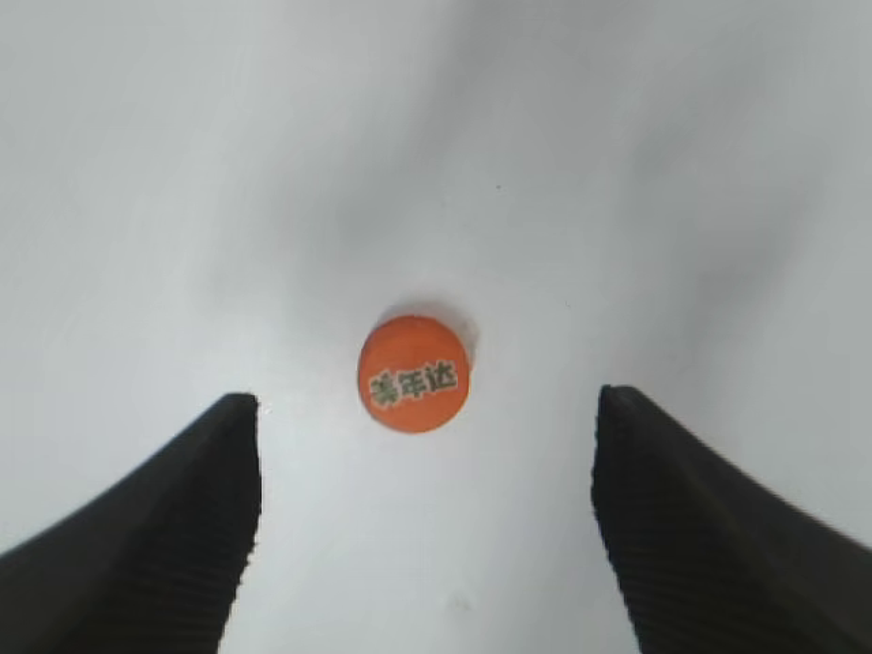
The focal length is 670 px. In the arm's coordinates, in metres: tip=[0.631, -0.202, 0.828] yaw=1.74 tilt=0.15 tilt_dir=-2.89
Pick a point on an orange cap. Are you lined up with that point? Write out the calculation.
Orange cap: at (413, 374)
Where the gripper would land: (431, 365)
Offset right in the image ≈ -0.004 m
Offset up in the image ≈ -0.002 m
Image right, in the arm's axes = (cos(yaw), sin(yaw)) = (cos(1.74), sin(1.74)) = (-0.168, 0.986)
Image up, in the arm's axes = (-sin(yaw), cos(yaw)) = (-0.986, -0.168)
Move = offset right × image right + offset up × image up = -0.004 × (-0.168, 0.986) + (-0.002) × (-0.986, -0.168) = (0.003, -0.004) m
New position = tip + move = (0.631, -0.202) + (0.003, -0.004) = (0.634, -0.206) m
Length of the move = √(0.003² + (-0.004)²) = 0.005 m
Lined up (within 0.02 m)? 0.005 < 0.02, so yes
